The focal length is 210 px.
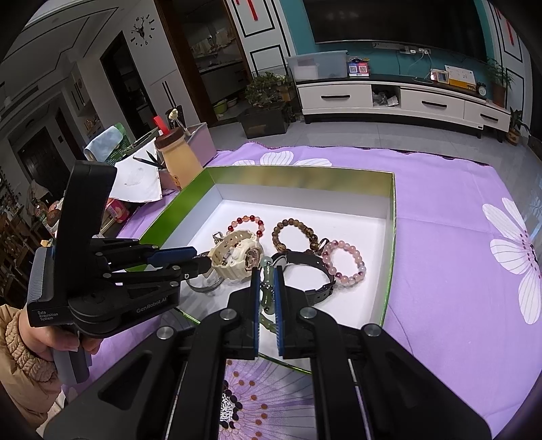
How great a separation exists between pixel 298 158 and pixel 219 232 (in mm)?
226

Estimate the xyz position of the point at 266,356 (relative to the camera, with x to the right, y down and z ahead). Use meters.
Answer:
(-0.001, 0.082, 0.105)

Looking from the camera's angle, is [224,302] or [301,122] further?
[301,122]

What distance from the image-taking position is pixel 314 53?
3.832ft

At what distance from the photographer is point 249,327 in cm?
7.3

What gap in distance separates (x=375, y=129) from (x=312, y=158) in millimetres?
1322

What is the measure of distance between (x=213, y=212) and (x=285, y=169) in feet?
0.501

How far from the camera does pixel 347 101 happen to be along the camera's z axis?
1361 mm

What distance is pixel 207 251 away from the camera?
0.940ft

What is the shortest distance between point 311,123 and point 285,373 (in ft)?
6.023

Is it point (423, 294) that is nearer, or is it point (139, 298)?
point (139, 298)

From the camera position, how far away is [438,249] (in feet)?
0.609

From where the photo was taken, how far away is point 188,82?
201.7cm

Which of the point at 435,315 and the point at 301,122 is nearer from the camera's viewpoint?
the point at 435,315

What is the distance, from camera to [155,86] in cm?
212.7

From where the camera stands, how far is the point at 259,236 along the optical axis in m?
0.279

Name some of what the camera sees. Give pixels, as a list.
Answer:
- purple flowered cloth [457, 237]
- jade bead chain [268, 287]
- box [389, 237]

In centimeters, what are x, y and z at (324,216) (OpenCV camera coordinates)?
(7.6, -0.5, 27.4)
